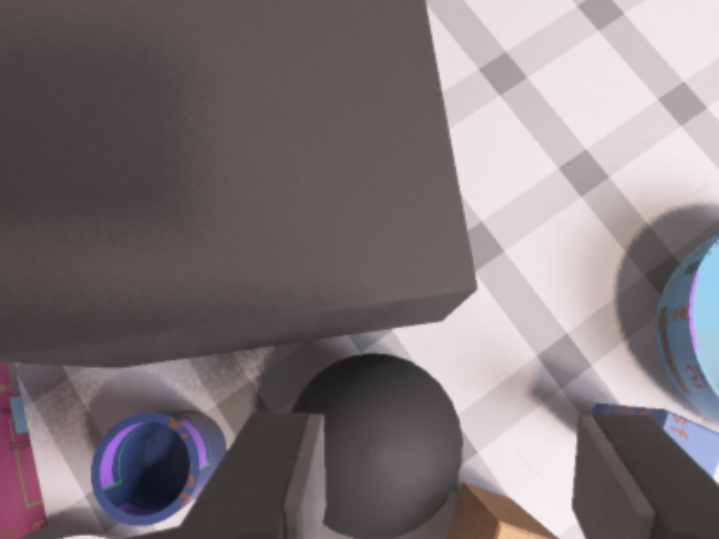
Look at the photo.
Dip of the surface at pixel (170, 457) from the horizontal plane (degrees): 0
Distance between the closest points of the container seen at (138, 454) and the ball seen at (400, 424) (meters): 0.025
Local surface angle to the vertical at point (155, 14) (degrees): 90
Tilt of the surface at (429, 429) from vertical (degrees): 52
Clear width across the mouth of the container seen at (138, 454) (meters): 0.027
